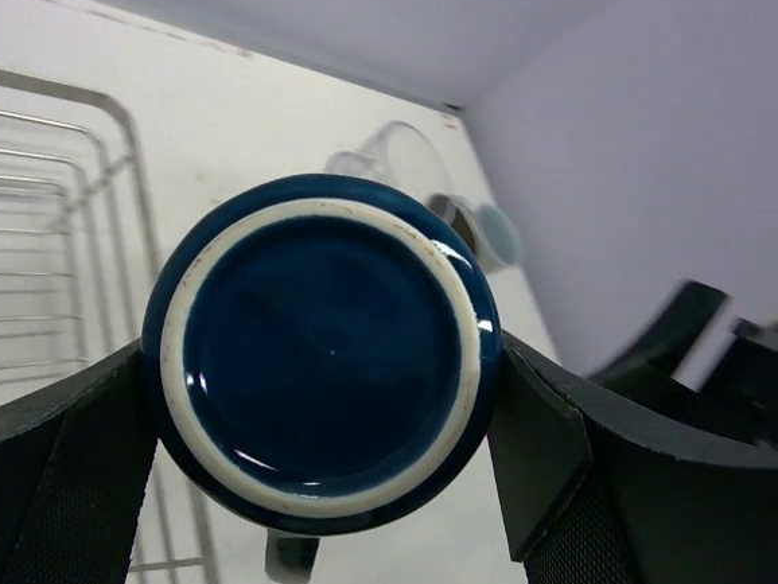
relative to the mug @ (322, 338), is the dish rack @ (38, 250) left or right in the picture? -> left
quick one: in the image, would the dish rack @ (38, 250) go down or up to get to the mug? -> down
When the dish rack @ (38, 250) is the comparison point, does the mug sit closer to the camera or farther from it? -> closer
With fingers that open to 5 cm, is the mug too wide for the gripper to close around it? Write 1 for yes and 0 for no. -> 1
